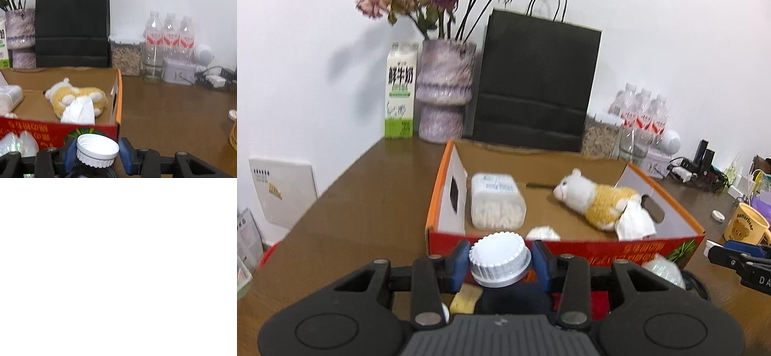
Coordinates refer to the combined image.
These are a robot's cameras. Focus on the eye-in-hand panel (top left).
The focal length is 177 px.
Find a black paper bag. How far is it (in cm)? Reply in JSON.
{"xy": [73, 23], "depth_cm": 52.8}
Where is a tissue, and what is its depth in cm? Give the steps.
Location: (80, 110)
Opposite edges: (64, 110), (94, 110)
Size in pixels = 94 − 64 = 30 px
Actual size ≈ 5.0 cm
Distance = focal length × actual size ÷ size in pixels = 177 × 5.0 ÷ 30 = 29.5 cm
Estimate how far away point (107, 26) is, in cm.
53.4
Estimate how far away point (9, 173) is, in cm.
6.7
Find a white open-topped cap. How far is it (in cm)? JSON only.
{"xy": [98, 149], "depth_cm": 13.0}
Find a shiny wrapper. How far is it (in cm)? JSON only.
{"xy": [15, 144], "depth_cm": 17.6}
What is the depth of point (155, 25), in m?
0.555
